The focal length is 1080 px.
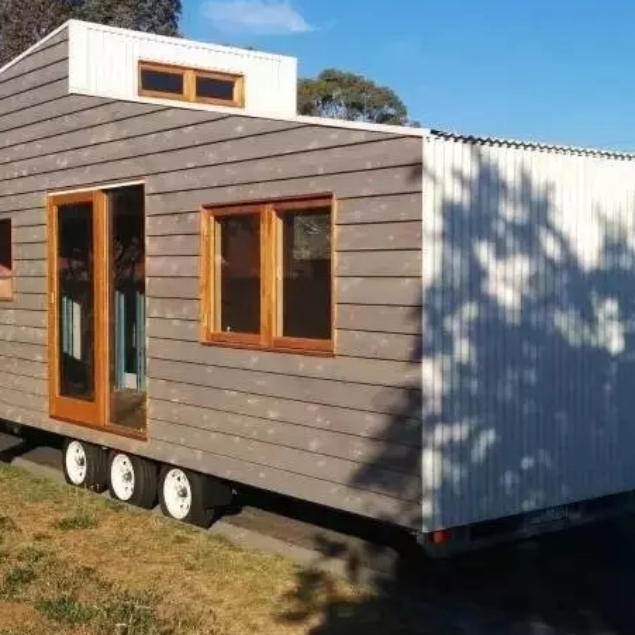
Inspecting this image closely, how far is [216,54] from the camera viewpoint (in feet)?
34.0

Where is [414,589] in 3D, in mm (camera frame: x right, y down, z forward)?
(607, 1701, 6833)

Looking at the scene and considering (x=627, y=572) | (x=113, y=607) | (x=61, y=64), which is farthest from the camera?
(x=61, y=64)

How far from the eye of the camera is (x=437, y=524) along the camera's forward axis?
6.19 metres

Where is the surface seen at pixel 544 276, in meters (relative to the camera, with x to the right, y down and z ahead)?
(1.40, -0.25, 6.75)

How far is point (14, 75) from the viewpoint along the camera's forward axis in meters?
10.2

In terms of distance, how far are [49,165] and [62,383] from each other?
77.3 inches

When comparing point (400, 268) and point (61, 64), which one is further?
point (61, 64)

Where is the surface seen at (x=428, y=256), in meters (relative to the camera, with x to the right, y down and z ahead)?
(0.63, -0.34, 6.15)

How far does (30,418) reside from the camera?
1009 centimetres

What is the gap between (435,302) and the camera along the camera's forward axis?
6.19 m

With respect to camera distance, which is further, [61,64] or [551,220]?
[61,64]

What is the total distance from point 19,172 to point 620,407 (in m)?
5.95

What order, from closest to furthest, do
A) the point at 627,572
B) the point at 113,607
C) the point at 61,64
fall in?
1. the point at 113,607
2. the point at 627,572
3. the point at 61,64

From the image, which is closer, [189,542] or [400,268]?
[400,268]

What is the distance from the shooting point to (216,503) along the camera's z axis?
816 centimetres

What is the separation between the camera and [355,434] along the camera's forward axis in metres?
6.61

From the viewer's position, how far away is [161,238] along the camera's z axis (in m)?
8.36

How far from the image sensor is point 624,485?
7.38 meters

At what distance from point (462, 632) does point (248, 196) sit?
3174 millimetres

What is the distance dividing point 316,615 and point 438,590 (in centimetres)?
100

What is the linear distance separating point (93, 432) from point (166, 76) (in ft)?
11.1

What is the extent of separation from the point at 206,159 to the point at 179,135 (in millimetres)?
402
